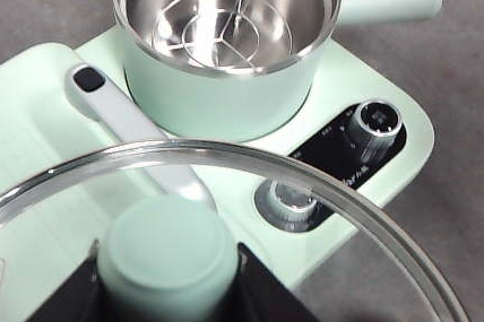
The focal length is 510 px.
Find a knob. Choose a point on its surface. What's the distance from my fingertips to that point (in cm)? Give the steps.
Where the fingertips would meet: pixel (173, 263), depth ≈ 12.3 cm
Knob: pixel (376, 122), depth ≈ 37.1 cm
Ahead = object depth − fingertip depth = 37.1 − 12.3 = 24.8 cm
Right of the fingertips ≈ 14.8 cm
Down from the fingertips ≈ -4.3 cm
Straight-line distance = √(ahead² + right² + down²) = √(24.8² + 14.8² + (-4.3)²) = 29.2 cm
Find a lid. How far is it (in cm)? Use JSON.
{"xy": [357, 272], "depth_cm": 37.8}
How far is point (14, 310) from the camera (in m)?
0.237
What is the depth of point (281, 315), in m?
0.087
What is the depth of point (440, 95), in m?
0.473
